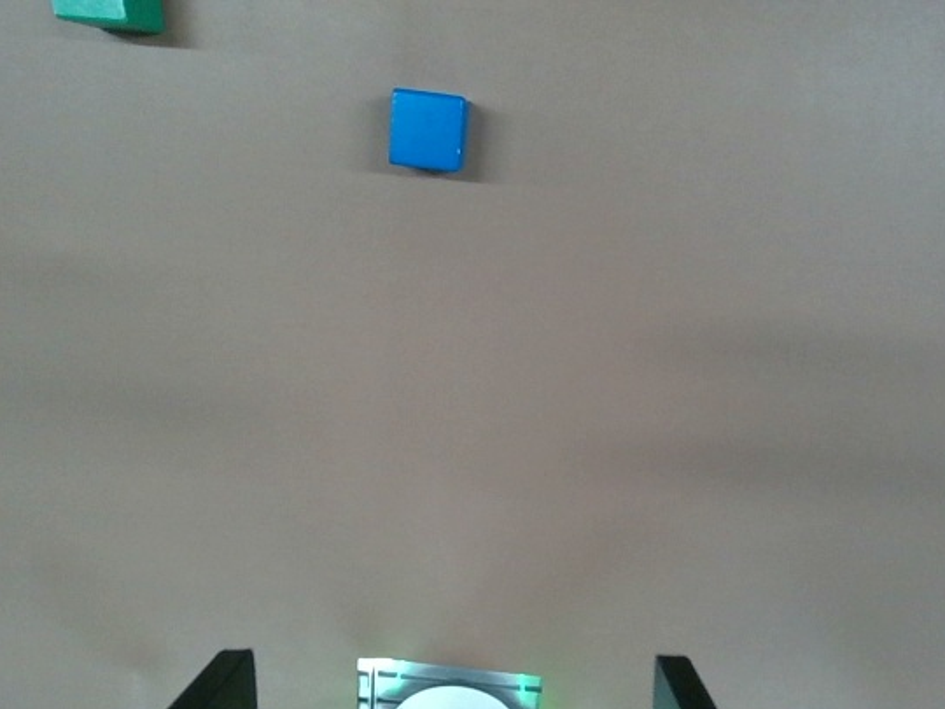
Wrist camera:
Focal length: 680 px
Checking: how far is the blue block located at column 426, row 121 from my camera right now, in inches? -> I'd say 18.5 inches.
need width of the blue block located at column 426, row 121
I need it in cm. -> Something like 5.4 centimeters.
